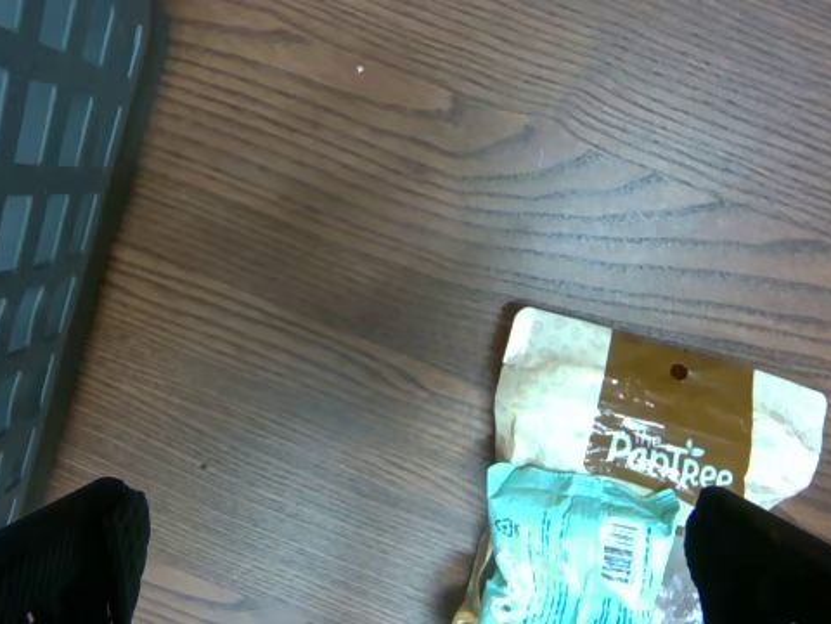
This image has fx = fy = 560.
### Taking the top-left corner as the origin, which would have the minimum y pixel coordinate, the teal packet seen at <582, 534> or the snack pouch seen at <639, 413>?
the snack pouch

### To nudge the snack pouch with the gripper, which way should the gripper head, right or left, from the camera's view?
right

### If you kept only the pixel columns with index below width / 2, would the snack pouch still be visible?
no

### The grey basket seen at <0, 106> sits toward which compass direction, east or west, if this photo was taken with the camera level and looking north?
west

